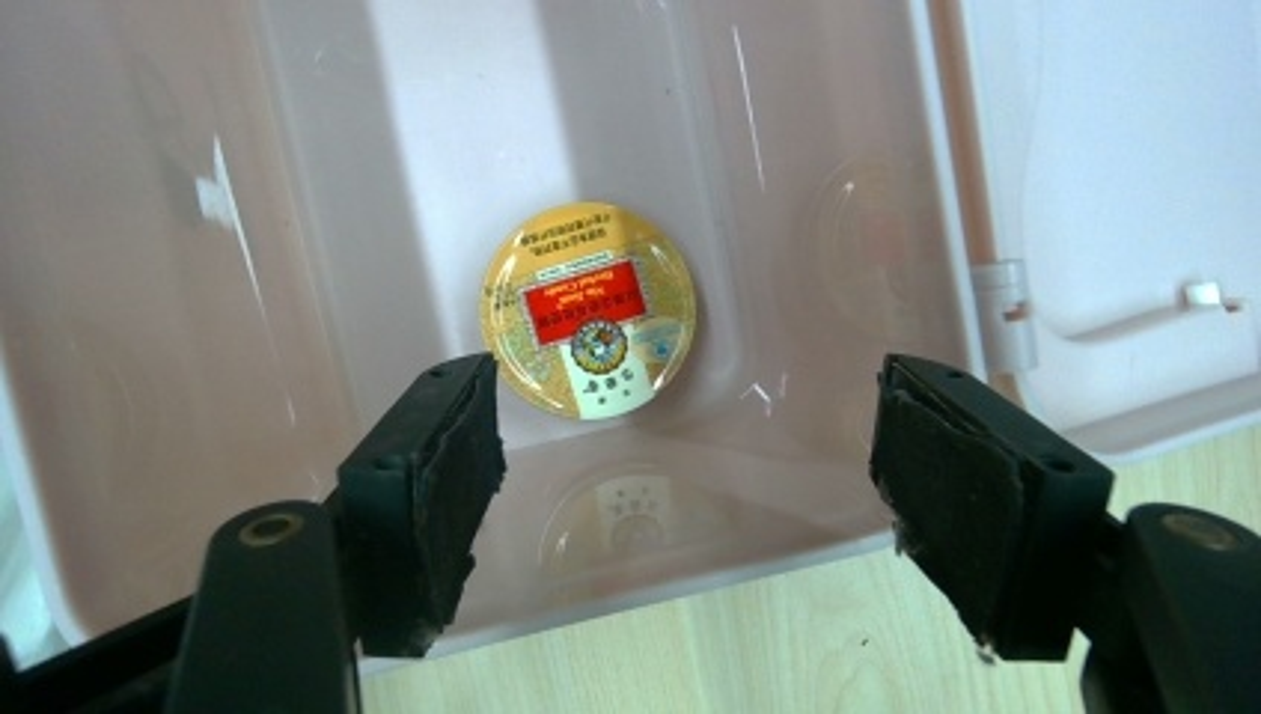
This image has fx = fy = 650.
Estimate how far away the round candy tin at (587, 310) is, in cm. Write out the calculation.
Actual size: about 6.8 cm
Opposite edges: (587, 203), (587, 417)
Size in pixels = 417 - 203 = 214 px
Depth = focal length * actual size / size in pixels = 650 * 6.8 / 214 = 20.7 cm
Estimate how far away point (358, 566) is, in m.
0.07
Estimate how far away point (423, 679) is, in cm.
23.6
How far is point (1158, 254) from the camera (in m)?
0.16
